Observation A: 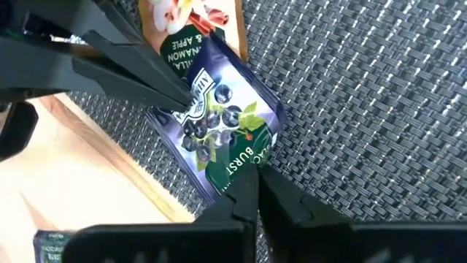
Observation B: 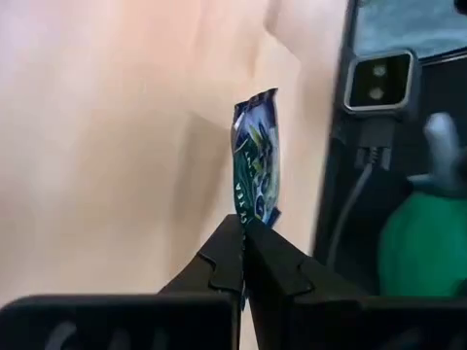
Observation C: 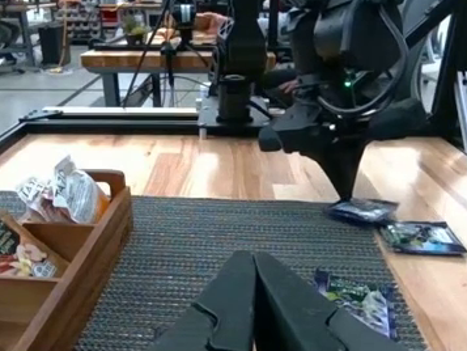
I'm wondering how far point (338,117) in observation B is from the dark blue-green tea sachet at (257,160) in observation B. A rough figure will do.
They're about 0.16m apart.
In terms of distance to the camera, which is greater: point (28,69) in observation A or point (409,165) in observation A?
Point (28,69) in observation A is farther.
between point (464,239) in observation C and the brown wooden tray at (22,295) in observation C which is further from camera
Point (464,239) in observation C is farther.
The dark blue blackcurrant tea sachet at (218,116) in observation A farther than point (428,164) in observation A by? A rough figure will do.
by 0.04m
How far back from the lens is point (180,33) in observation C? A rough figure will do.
About 1.71m from the camera.
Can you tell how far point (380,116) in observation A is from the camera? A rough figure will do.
Roughly 0.09m from the viewpoint.
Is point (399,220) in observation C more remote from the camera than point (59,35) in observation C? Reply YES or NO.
NO
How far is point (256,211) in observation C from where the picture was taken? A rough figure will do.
Point (256,211) in observation C sits about 0.49m away.
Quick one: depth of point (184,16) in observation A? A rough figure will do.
It's about 0.12m away.
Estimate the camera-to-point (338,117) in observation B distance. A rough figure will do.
Point (338,117) in observation B sits about 0.25m away.
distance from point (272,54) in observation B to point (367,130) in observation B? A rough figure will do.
Best guess: 0.10m.
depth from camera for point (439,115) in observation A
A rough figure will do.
Its depth is about 0.08m.
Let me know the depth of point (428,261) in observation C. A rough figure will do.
Somewhere near 0.40m.
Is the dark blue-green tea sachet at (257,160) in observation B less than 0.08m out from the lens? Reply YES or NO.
NO
